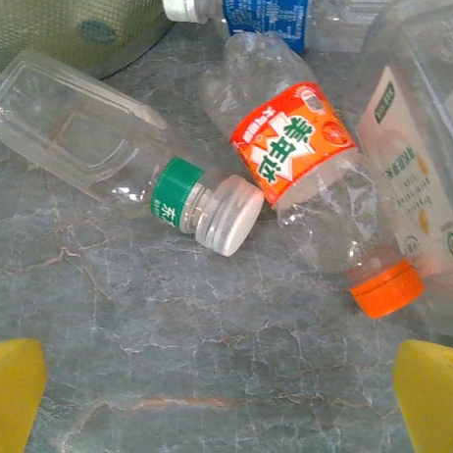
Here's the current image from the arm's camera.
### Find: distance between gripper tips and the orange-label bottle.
About 4.6 inches

